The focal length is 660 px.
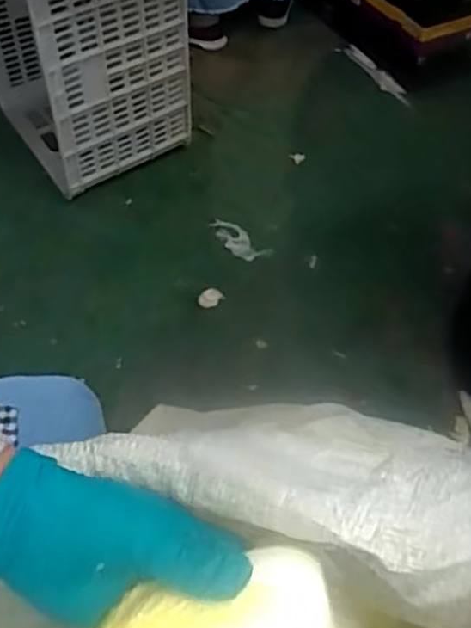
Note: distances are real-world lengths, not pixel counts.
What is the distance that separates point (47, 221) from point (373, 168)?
2.715 feet

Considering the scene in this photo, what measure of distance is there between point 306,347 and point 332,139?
732 millimetres

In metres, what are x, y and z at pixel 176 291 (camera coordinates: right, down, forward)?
(-0.123, -0.056, 1.399)

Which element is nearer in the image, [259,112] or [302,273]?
[302,273]

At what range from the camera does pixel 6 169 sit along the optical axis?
64.08 inches

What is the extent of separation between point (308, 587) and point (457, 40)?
187.5cm

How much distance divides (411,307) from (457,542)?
98.8 centimetres

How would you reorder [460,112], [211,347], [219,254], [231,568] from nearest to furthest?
[231,568] < [211,347] < [219,254] < [460,112]

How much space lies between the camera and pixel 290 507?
363mm

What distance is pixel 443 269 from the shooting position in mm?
1351

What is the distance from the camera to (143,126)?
4.985 feet

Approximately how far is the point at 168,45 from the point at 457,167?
30.18 inches

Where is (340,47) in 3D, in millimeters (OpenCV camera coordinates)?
(351, -879, 2075)

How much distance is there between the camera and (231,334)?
1333 mm

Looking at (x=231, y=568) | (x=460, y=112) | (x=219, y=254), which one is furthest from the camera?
(x=460, y=112)

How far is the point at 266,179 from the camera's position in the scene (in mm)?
1669

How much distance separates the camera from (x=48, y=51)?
122.0 centimetres

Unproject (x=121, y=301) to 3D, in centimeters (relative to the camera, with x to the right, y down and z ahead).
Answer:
(-23.1, -3.4, 136.9)

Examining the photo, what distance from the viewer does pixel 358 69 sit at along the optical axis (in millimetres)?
2027

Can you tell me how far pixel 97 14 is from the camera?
123.5 cm

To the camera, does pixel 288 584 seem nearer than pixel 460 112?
Yes

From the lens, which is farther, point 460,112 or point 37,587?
point 460,112

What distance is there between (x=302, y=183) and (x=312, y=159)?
97 millimetres
